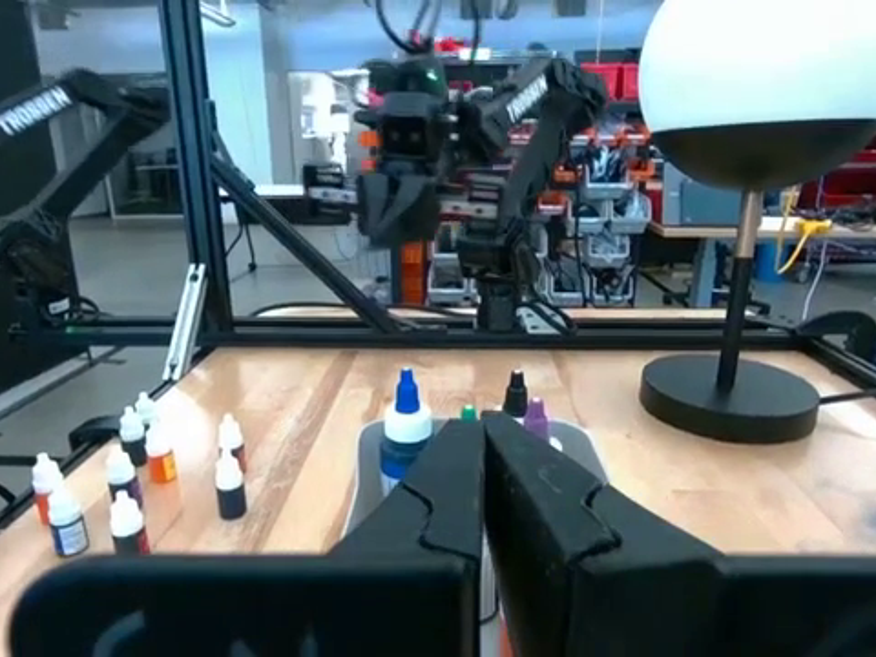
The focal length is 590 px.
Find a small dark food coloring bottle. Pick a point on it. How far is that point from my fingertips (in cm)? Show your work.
Where the fingertips would meet: at (480, 431), depth ≈ 10.9 cm
Small dark food coloring bottle: at (230, 484), depth ≈ 39.8 cm
Ahead = object depth - fingertip depth = 39.8 - 10.9 = 28.9 cm
Right of the fingertips ≈ -14.0 cm
Down from the fingertips ≈ 8.5 cm
Straight-line distance = sqrt(ahead^2 + right^2 + down^2) = sqrt(28.9^2 + (-14.0)^2 + 8.5^2) = 33.2 cm
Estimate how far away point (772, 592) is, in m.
0.035
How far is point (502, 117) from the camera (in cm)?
67.6
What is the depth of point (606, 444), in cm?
49.6
